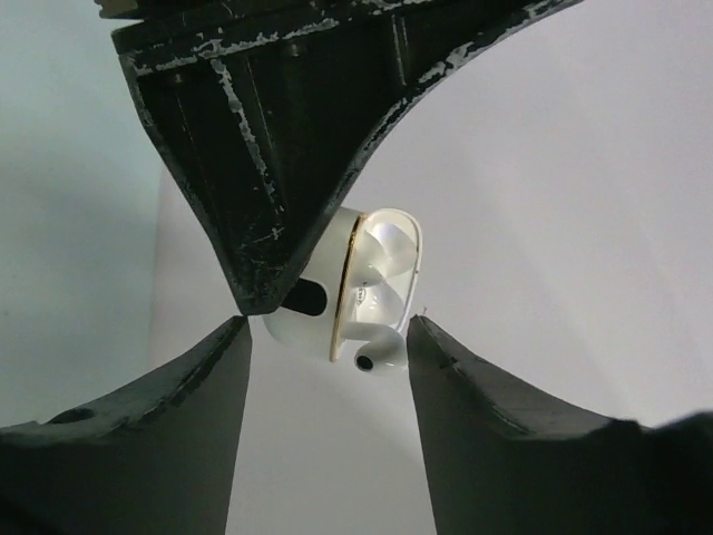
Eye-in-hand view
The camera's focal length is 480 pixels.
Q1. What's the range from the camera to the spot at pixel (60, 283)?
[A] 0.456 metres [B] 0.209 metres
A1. A

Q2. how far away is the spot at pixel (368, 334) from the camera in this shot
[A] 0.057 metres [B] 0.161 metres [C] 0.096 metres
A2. B

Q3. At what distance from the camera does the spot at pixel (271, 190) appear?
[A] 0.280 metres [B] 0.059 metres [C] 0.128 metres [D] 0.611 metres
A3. C

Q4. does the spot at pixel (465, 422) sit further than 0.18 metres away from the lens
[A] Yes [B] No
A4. B

